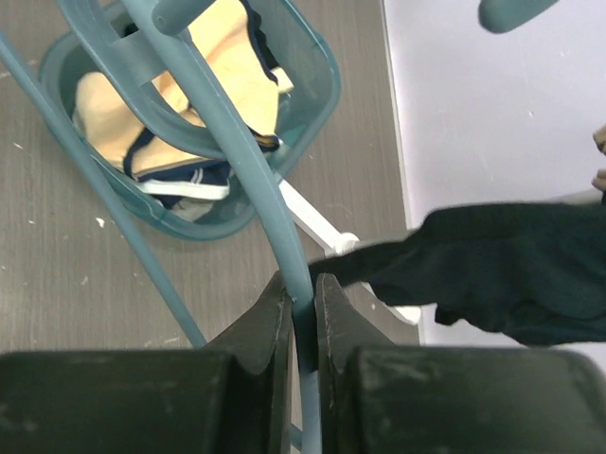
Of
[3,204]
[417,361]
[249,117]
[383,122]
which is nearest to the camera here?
[417,361]

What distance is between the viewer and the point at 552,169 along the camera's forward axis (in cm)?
58.8

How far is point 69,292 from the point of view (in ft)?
1.378

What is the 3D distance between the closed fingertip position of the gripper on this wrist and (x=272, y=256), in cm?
42.4

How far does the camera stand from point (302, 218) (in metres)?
0.592

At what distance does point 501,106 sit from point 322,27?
1.086 feet

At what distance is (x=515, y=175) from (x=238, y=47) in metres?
0.454

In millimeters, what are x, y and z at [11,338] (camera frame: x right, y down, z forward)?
(-273, 104, 385)

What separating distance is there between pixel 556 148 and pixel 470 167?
0.136 m

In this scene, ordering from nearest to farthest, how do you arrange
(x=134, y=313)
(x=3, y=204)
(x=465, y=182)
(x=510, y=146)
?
(x=3, y=204)
(x=134, y=313)
(x=510, y=146)
(x=465, y=182)

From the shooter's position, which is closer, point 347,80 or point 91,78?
point 91,78

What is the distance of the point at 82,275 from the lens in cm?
43.0

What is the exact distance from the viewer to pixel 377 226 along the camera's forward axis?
0.708m

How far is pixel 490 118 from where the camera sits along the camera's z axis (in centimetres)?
66.6

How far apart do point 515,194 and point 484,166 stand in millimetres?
72

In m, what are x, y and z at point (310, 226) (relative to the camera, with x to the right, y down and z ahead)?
(0.011, -0.001, 0.598)

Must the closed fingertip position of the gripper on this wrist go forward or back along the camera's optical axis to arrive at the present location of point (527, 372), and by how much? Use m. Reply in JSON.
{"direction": "back", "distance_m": 0.117}

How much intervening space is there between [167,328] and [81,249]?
0.126 m

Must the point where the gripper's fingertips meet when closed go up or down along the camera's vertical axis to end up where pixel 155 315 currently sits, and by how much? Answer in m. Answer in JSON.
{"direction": "down", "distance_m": 0.080}

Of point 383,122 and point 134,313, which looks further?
point 383,122

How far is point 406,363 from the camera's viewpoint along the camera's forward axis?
0.033 metres

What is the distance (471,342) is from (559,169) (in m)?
0.305

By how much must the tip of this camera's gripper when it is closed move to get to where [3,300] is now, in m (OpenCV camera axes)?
(-0.282, 0.049, 0.237)

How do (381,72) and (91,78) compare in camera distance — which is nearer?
(91,78)

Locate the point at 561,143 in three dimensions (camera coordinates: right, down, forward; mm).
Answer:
(374, -121, 579)

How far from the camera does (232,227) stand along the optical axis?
0.449 metres

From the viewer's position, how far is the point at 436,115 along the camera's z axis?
0.750 metres
